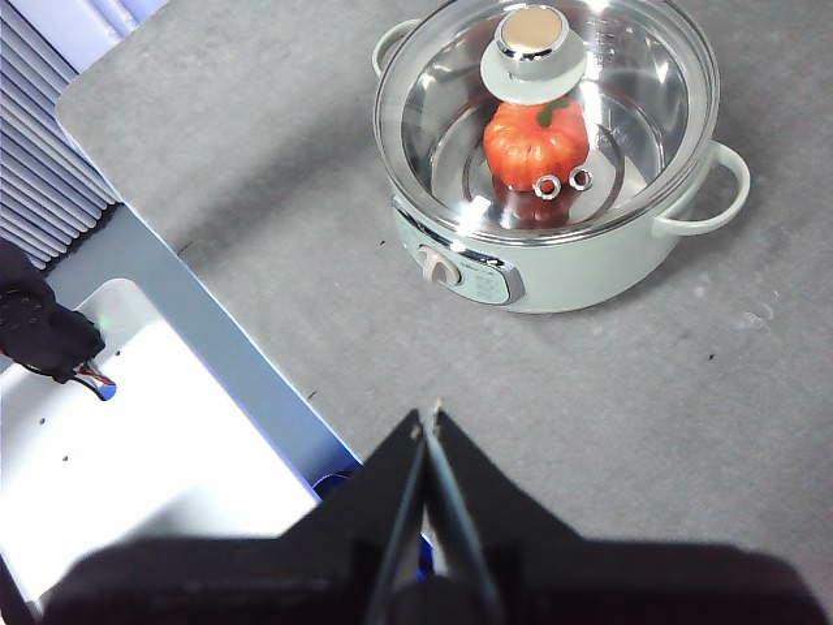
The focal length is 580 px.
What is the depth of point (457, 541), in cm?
9.0
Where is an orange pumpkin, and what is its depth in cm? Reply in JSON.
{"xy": [534, 142], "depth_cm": 43.6}
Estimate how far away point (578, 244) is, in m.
0.377
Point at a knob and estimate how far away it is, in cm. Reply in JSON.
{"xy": [437, 270], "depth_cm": 43.7}
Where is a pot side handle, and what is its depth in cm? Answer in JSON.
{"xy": [724, 156], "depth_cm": 39.3}
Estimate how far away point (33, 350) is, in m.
0.521
